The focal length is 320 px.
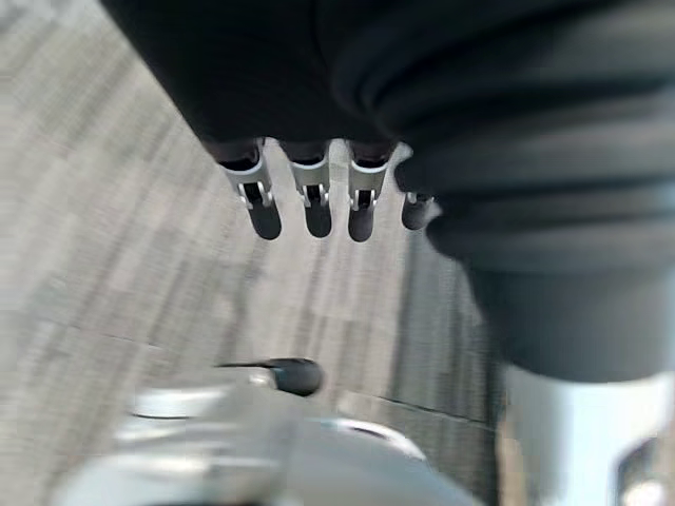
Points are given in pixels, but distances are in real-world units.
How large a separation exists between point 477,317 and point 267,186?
0.63 m

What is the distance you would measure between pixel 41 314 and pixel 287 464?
0.52m

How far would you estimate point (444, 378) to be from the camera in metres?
0.60

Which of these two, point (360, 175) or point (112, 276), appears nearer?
point (360, 175)

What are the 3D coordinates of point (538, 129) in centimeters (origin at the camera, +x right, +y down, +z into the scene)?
(3.0, -2.1, 5.0)

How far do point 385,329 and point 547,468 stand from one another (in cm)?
54.0

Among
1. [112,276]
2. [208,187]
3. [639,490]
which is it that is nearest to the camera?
[639,490]

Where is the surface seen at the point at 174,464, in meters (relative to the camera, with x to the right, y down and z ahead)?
(-0.089, 0.105, 0.166)

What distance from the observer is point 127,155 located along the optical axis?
59.0cm

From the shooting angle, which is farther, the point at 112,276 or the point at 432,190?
the point at 112,276

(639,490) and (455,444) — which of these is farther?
(455,444)

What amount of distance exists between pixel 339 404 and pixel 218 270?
0.31m

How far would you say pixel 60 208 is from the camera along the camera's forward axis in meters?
0.53

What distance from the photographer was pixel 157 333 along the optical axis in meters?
0.51

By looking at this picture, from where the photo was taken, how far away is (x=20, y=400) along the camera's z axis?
0.43 metres

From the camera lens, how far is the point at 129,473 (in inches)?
6.38

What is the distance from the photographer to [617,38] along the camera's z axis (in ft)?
0.13

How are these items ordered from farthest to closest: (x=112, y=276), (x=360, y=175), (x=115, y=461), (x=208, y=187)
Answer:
(x=208, y=187) > (x=112, y=276) > (x=115, y=461) > (x=360, y=175)

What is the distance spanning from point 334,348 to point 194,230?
0.33 m

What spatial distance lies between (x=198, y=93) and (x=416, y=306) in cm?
60.7

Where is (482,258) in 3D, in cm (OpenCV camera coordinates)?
(2.7, -0.1, 6.3)

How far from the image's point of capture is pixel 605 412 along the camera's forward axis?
64 mm

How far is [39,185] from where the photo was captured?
1.730 feet
